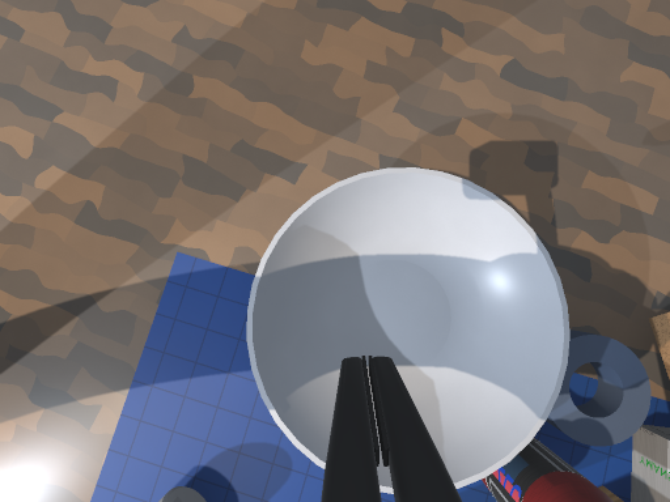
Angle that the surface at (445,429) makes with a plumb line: 43 degrees
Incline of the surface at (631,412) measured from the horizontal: 0 degrees
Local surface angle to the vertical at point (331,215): 36 degrees
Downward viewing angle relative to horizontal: 85 degrees
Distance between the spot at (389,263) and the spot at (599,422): 0.153 m
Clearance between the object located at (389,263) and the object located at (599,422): 0.017 m
